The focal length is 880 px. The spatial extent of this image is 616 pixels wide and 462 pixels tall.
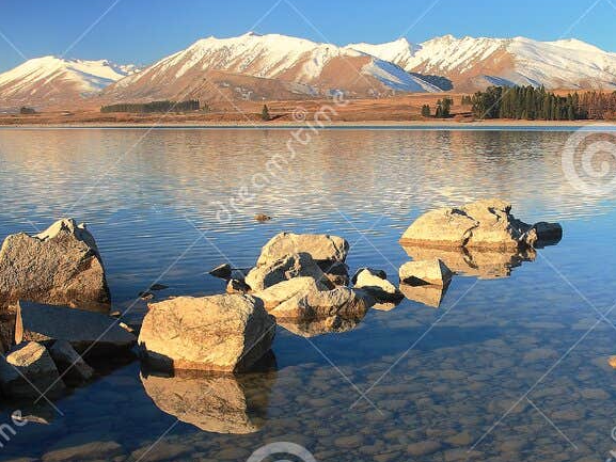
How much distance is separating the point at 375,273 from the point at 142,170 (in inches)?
1845

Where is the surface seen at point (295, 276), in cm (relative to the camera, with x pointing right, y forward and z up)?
(-27, 2278, -120)

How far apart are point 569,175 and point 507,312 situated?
40.9 metres

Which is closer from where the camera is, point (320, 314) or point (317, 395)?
point (317, 395)

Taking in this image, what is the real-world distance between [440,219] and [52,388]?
1833 cm

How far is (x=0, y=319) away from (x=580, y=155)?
65469 mm

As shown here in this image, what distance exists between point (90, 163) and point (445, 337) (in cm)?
6216

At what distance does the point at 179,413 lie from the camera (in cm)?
1444

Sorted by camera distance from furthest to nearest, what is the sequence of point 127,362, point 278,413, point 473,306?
point 473,306, point 127,362, point 278,413

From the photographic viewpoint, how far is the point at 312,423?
44.7ft

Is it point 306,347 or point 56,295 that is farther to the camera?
point 56,295

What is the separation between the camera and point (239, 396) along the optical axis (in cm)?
1517

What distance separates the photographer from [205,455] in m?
12.5

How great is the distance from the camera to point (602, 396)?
14.0 metres

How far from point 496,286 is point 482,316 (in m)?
3.85

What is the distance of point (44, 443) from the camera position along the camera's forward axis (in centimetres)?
1326

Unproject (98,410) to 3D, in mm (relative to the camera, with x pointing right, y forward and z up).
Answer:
(-3362, 14773, -2960)

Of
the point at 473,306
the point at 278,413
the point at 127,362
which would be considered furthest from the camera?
the point at 473,306

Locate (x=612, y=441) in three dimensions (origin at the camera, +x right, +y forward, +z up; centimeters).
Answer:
(441, 1206, -303)

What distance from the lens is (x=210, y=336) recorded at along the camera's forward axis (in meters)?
16.6

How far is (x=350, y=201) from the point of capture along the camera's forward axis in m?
45.1

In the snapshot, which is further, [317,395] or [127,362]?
[127,362]

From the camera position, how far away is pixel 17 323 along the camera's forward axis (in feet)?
63.2
